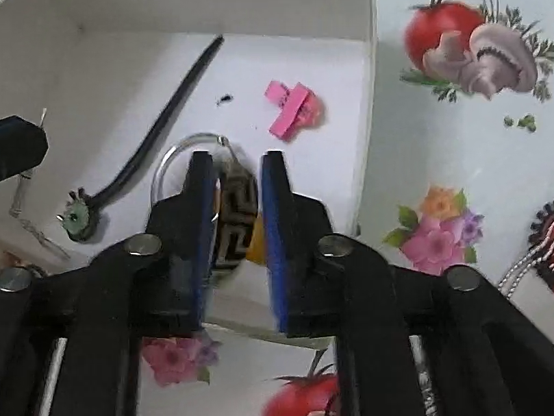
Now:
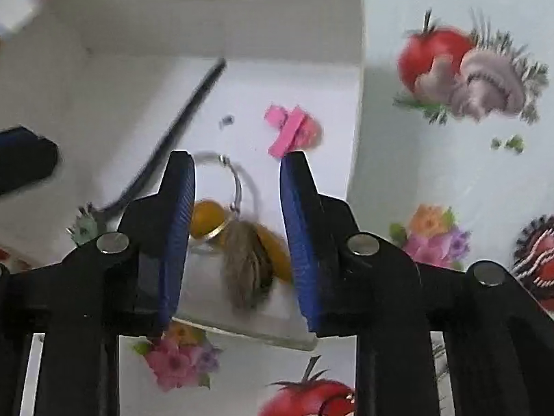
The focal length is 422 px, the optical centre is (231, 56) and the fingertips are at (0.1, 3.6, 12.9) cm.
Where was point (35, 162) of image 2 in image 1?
[29, 153]
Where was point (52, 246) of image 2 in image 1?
[43, 235]
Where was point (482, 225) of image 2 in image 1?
[495, 208]
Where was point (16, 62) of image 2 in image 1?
[3, 39]
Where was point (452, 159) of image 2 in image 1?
[463, 138]
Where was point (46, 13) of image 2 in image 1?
out of view
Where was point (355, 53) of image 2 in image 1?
[359, 29]
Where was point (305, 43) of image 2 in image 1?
[307, 16]
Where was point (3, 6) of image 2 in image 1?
out of view
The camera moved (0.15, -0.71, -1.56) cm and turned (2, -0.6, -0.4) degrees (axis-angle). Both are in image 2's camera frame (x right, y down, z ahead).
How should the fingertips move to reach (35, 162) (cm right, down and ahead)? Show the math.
In image 1: (29, 153)
Lens distortion: too large to triangulate
Depth by eye ≈ 15.0 cm
Right of the camera ≈ -7.7 cm
Down from the camera ≈ 4.2 cm
From the fingertips = (right, down, depth) - fingertips = (-7.7, 4.2, 15.0) - (0.1, 3.6, 12.9) = (-7.8, 0.6, 2.1) cm
Would closing now pinch that exact spot? no
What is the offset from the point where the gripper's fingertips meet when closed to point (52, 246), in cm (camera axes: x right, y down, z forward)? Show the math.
In image 1: (43, 235)
Lens distortion: too large to triangulate
Depth by eye ≈ 26.7 cm
Right of the camera ≈ -13.2 cm
Down from the camera ≈ 14.0 cm
From the fingertips = (right, down, depth) - fingertips = (-13.2, 14.0, 26.7) - (0.1, 3.6, 12.9) = (-13.3, 10.4, 13.8) cm
Would closing now pinch that exact spot? no
